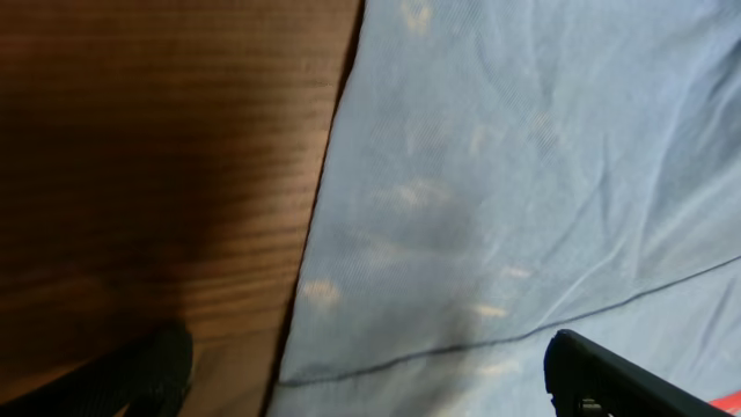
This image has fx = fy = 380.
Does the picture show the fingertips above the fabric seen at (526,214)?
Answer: no
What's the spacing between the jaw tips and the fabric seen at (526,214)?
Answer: 0.071 meters
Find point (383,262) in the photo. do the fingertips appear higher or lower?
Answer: lower
